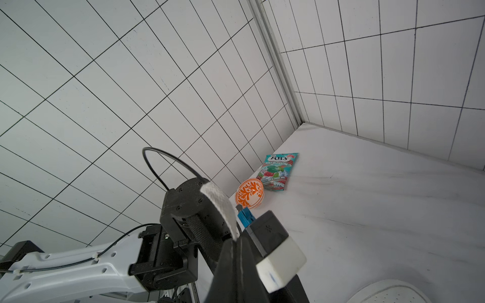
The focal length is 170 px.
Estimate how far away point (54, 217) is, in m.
0.497
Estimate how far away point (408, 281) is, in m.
0.321
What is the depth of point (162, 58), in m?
0.499
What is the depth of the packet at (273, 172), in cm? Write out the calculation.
Physical size ≈ 15.5 cm
Edges: (267, 189), (282, 153)
Size in pixels = √((282 − 267)² + (189 − 153)²) = 39 px
Depth = focal length × physical size / size in pixels = 170 × 15.5 / 39 = 67.6 cm
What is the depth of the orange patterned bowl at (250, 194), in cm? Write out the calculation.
Physical size ≈ 9.8 cm
Edges: (239, 187), (262, 198)
Size in pixels = √((262 − 239)² + (198 − 187)²) = 25 px
Depth = focal length × physical size / size in pixels = 170 × 9.8 / 25 = 66.6 cm
